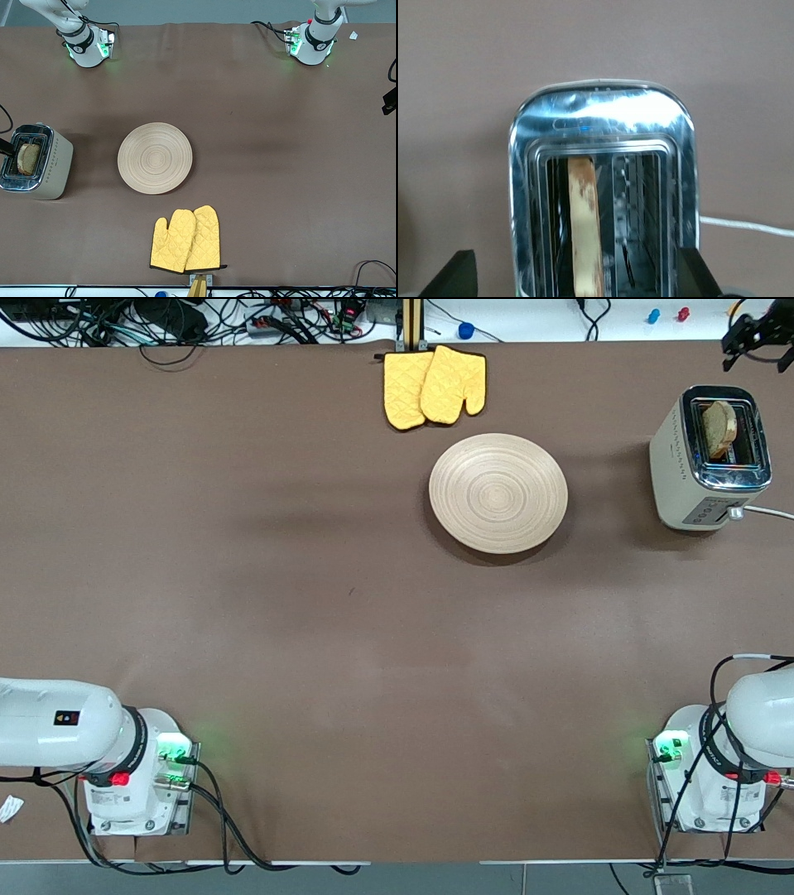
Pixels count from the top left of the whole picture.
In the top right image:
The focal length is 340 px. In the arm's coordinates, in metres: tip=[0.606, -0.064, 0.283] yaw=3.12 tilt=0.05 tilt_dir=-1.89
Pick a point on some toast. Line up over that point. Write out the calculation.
Toast: pixel (583, 239)
Spot straight below the gripper: (584, 195)
Error right in the image: about -0.002 m
Error up in the image: about -0.036 m
Image right, in the arm's axes = (cos(yaw), sin(yaw)) = (cos(3.12), sin(3.12)) = (-1.000, 0.022)
Image up, in the arm's axes = (-sin(yaw), cos(yaw)) = (-0.022, -1.000)
Move = error right * image right + error up * image up = -0.002 * (-1.000, 0.022) + (-0.036) * (-0.022, -1.000) = (0.003, 0.036) m
Target = tip + move = (0.606, -0.064) + (0.003, 0.036) = (0.609, -0.028) m
Distance to move = sqrt(0.003^2 + 0.036^2) = 0.036 m
Lined up already (within 0.02 m)? 0.036 >= 0.02, so no
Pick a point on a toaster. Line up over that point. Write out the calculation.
Toaster: pixel (604, 128)
Spot straight below the gripper: (584, 195)
Error right in the image: about 0.016 m
Error up in the image: about 0.053 m
Image right, in the arm's axes = (cos(yaw), sin(yaw)) = (cos(3.12), sin(3.12)) = (-1.000, 0.022)
Image up, in the arm's axes = (-sin(yaw), cos(yaw)) = (-0.022, -1.000)
Move = error right * image right + error up * image up = 0.016 * (-1.000, 0.022) + 0.053 * (-0.022, -1.000) = (-0.017, -0.053) m
Target = tip + move = (0.606, -0.064) + (-0.017, -0.053) = (0.589, -0.117) m
Distance to move = sqrt((-0.017)^2 + (-0.053)^2) = 0.056 m
Lined up already (within 0.02 m)? 0.056 >= 0.02, so no
